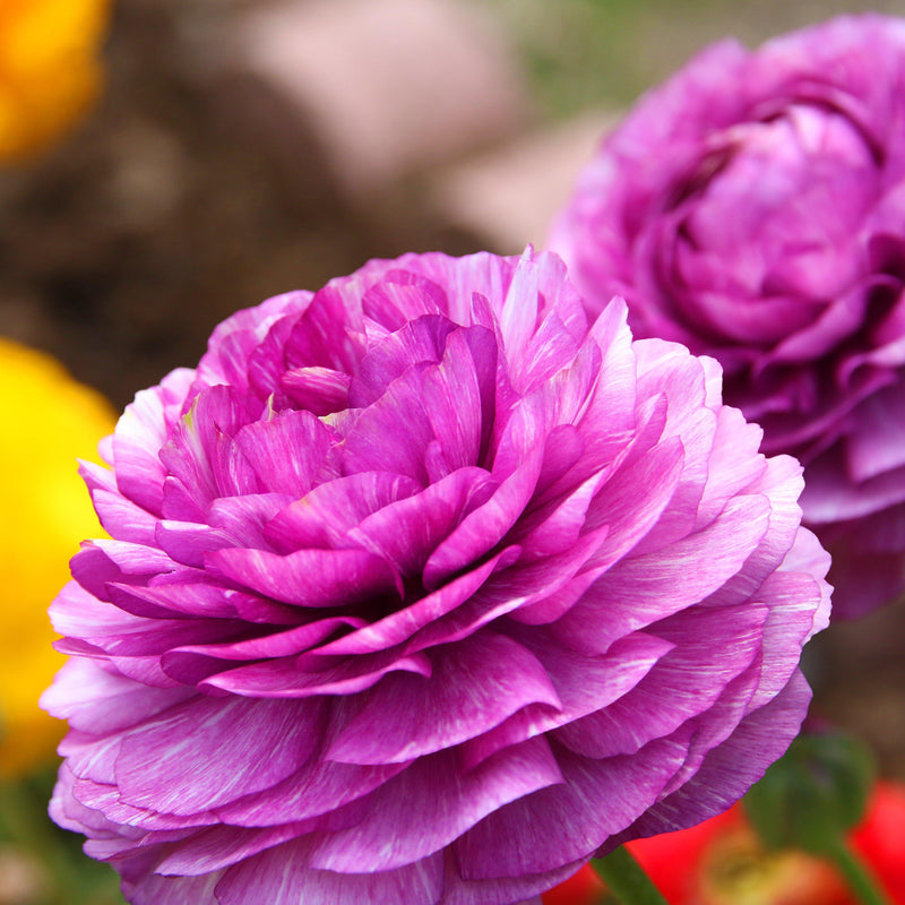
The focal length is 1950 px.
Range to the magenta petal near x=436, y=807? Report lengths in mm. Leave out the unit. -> 200
